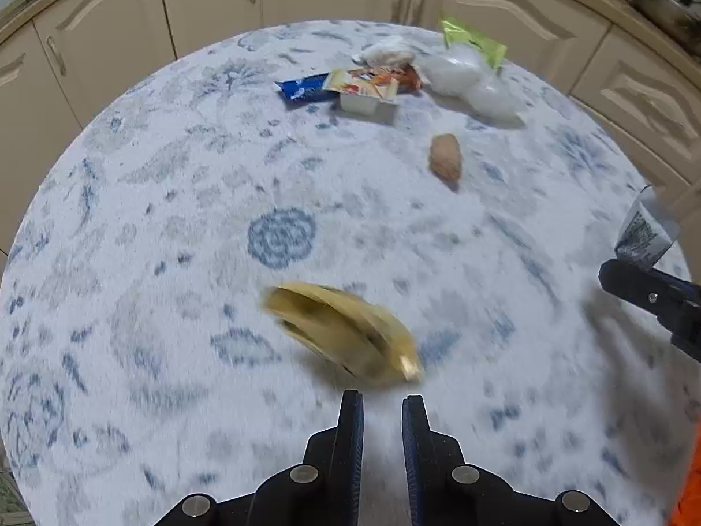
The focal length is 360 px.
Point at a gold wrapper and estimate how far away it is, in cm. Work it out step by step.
Pixel: (354, 333)
Edge pixels: (328, 358), (364, 300)
Size in pixels = sqrt((364 - 328)**2 + (358 - 300)**2) = 68 px
Real size ~ 2.7 cm
Distance from the camera = focal length * real size / size in pixels = 360 * 2.7 / 68 = 14.3 cm
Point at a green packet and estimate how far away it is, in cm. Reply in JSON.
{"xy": [457, 30], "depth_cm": 25.5}
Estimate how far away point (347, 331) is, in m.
0.139
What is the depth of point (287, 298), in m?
0.135
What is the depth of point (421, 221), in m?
0.216
